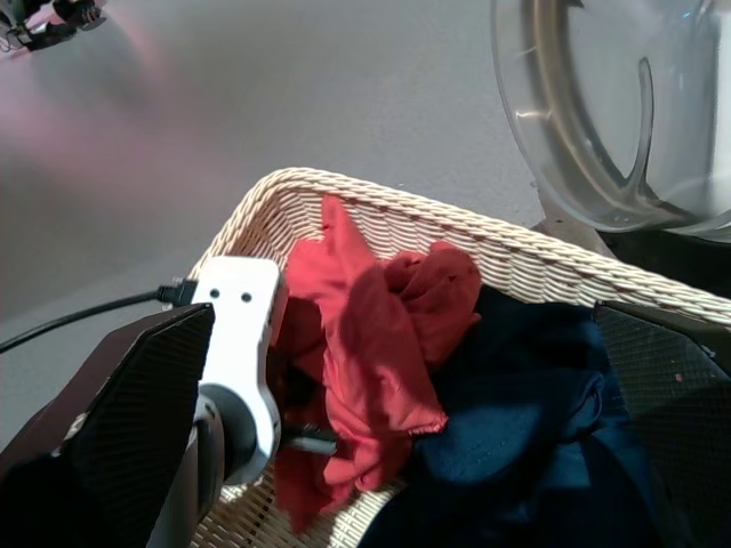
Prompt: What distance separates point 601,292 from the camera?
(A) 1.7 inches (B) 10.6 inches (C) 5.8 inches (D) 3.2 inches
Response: (B)

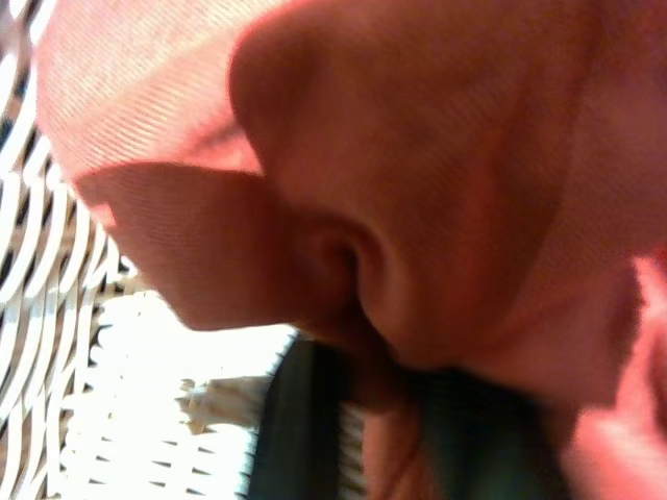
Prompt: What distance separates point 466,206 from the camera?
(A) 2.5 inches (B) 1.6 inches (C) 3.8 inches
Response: (A)

